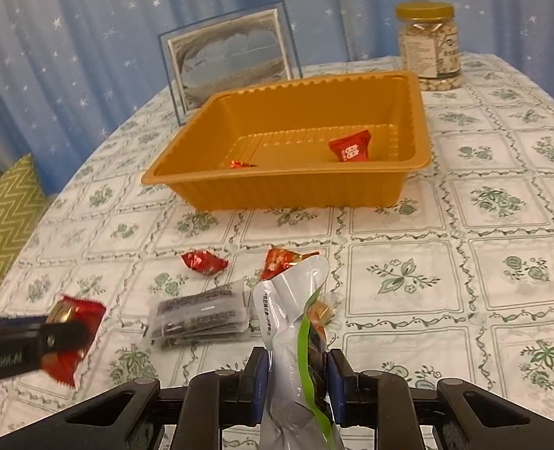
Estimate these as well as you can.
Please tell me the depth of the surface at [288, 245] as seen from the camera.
31.7 cm.

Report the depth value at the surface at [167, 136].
59.7 cm.

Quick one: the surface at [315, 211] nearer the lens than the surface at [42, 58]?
Yes.

